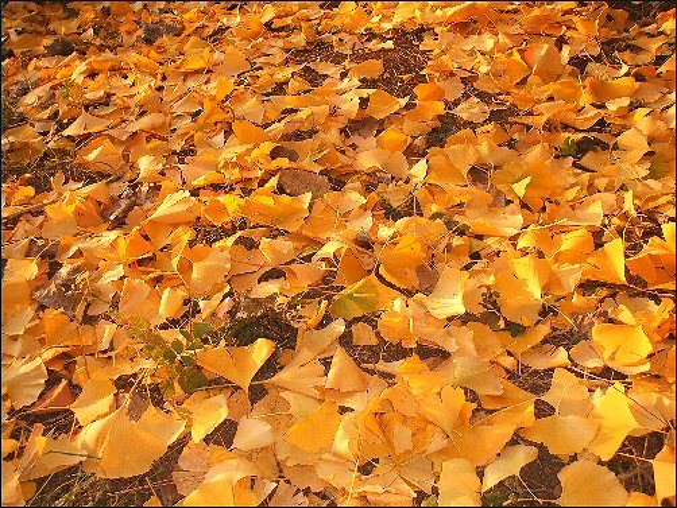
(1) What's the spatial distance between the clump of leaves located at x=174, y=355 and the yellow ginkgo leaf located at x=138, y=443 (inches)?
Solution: 3.6 inches
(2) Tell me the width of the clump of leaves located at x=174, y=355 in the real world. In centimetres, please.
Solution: 6.3 centimetres
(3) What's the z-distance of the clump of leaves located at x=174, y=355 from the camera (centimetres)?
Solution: 90.0 centimetres
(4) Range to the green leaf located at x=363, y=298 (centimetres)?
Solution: 92.3 centimetres
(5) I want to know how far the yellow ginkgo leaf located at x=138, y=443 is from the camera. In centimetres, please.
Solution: 83.4 centimetres
